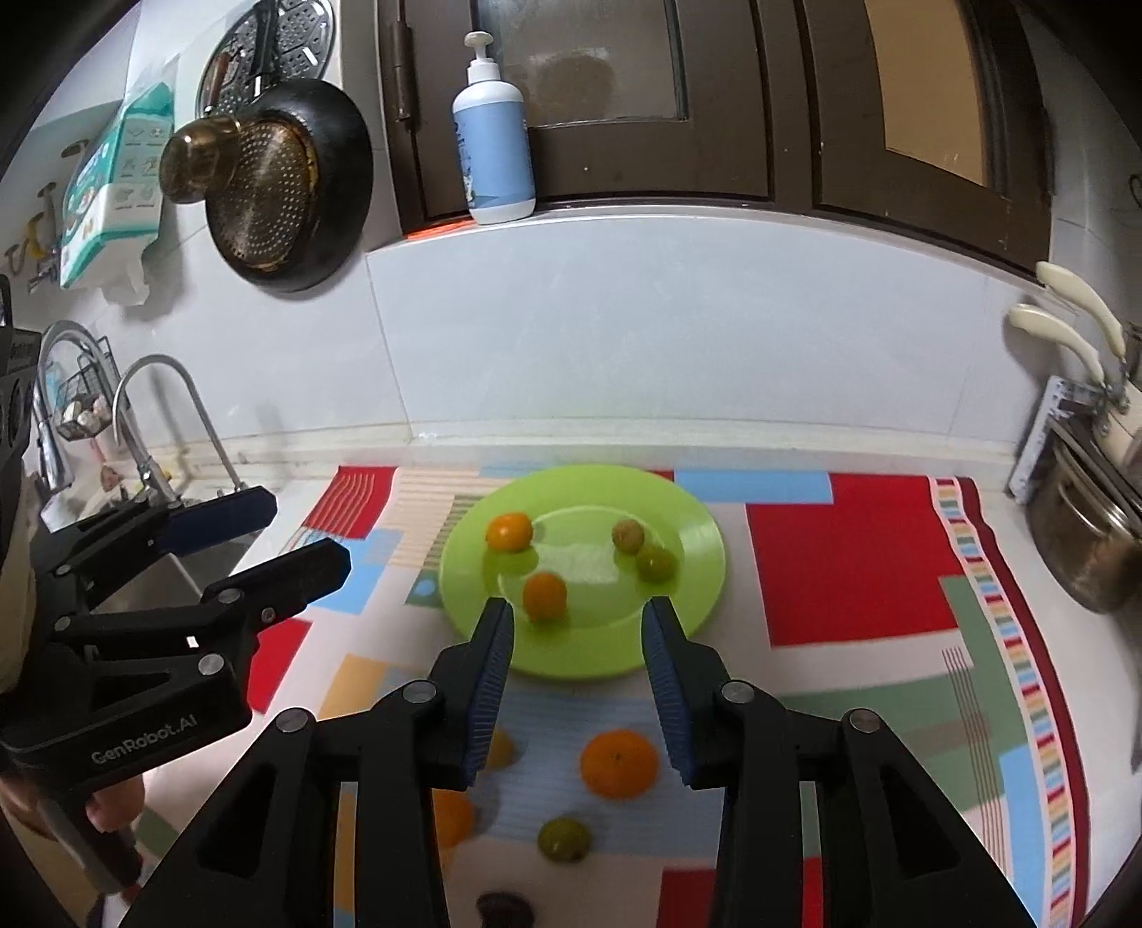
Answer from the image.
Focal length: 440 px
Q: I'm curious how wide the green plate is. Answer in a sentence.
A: The real width of the green plate is roughly 21.4 cm.
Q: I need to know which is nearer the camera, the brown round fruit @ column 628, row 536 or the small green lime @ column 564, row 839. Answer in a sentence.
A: Between the small green lime @ column 564, row 839 and the brown round fruit @ column 628, row 536, the nearer to the camera turns out to be the small green lime.
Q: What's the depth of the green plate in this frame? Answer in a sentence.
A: Seen from the camera, the green plate lies at a depth of 39.0 cm.
